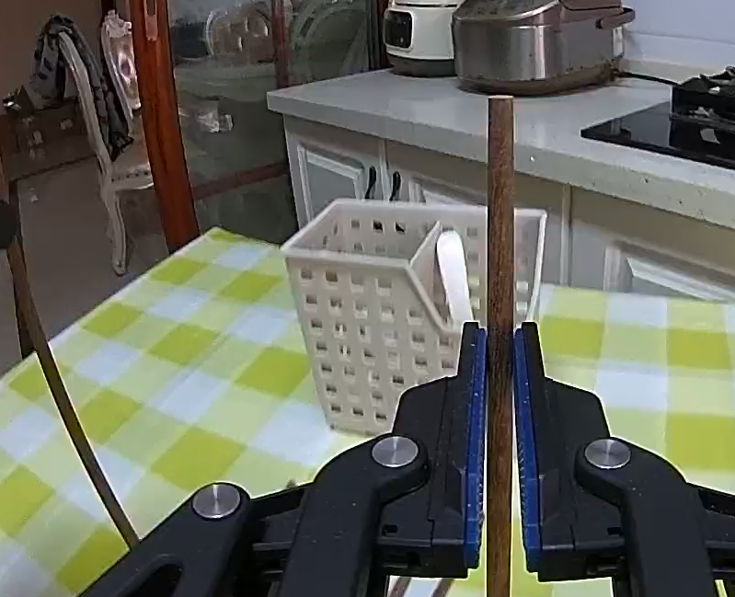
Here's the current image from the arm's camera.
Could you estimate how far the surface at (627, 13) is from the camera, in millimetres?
About 912 millimetres from the camera.

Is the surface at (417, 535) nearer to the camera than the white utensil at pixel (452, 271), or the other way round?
The surface at (417, 535) is closest.

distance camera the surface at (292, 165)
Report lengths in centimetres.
128.0 centimetres.

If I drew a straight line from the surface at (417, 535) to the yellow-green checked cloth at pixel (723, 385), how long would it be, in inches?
It comes to 16.4 inches.

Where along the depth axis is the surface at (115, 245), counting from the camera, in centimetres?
Depth: 233.6 centimetres.

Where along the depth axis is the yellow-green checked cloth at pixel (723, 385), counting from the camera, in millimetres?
The yellow-green checked cloth at pixel (723, 385) sits about 381 millimetres away.

